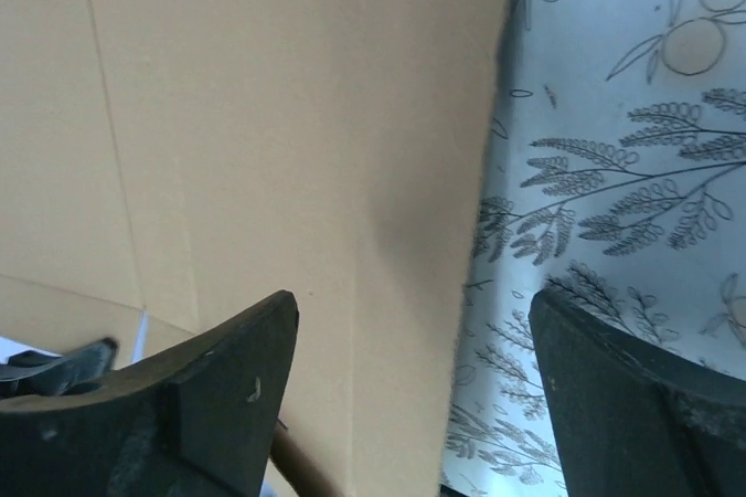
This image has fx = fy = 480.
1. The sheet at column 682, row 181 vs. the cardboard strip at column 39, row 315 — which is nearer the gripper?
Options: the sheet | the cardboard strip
the sheet
